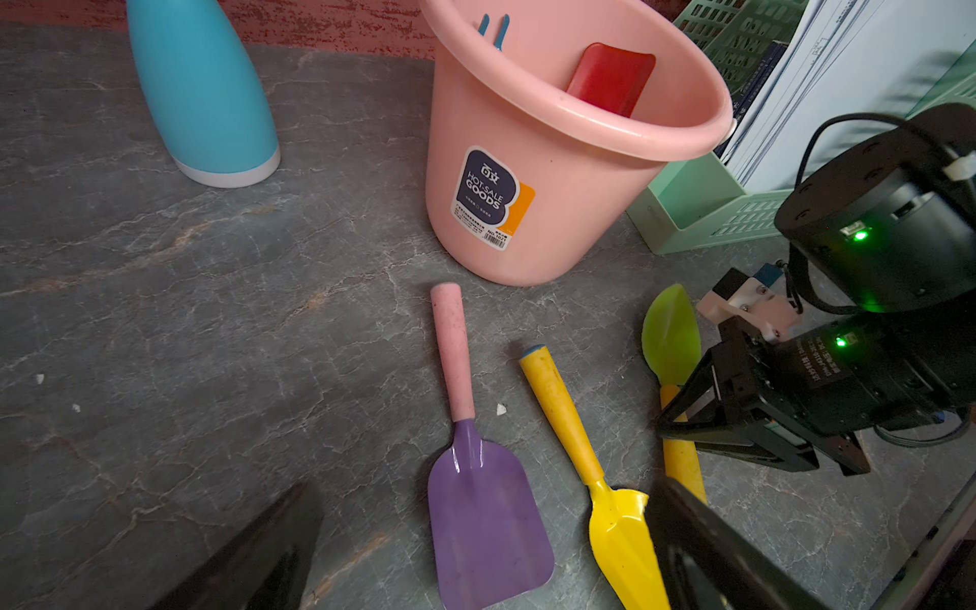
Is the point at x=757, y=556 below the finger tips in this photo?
Yes

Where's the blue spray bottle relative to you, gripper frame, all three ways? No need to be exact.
20 cm to the left / 11 cm up / 22 cm forward

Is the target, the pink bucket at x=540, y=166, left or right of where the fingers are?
Right

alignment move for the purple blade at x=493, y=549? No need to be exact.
1 cm to the right / 14 cm down

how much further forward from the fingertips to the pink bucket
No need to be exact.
16 cm

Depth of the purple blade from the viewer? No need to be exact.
21 cm

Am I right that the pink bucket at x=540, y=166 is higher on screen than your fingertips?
Yes

